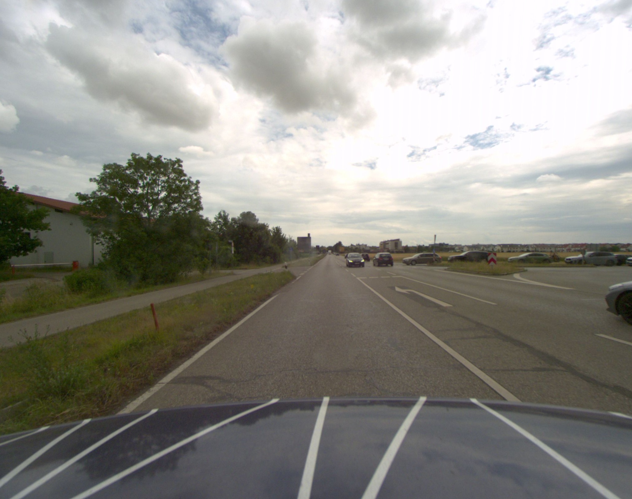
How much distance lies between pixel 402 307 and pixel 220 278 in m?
16.6

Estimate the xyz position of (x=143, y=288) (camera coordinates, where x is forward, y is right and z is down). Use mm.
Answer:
(15413, -9040, 2082)

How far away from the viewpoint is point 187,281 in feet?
62.2

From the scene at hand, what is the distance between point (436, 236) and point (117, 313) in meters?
28.3

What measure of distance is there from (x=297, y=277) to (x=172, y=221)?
9.07m

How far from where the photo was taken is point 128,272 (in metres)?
15.8

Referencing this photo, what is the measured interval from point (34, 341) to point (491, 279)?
18.3 meters

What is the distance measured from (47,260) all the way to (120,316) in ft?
119

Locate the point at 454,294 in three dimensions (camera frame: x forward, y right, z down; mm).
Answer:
(10593, 5269, 1703)

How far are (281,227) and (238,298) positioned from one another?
58042 mm

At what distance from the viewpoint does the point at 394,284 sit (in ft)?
48.2

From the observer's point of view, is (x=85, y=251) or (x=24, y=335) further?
(x=85, y=251)

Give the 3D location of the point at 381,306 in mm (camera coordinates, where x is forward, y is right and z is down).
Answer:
(8712, 2046, 1778)

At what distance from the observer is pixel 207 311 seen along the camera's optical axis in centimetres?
858

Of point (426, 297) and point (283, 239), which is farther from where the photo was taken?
point (283, 239)

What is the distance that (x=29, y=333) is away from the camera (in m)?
7.32

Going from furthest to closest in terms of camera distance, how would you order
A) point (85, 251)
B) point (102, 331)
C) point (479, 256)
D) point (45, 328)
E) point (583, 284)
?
point (85, 251), point (479, 256), point (583, 284), point (45, 328), point (102, 331)

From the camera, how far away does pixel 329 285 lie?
50.1 feet

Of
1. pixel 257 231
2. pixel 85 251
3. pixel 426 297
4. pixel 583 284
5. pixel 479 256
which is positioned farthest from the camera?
pixel 257 231

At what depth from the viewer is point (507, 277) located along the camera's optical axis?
16.4 m

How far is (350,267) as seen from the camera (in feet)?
106

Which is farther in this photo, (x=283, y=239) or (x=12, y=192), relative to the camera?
(x=283, y=239)

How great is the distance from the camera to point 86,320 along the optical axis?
8.52 meters
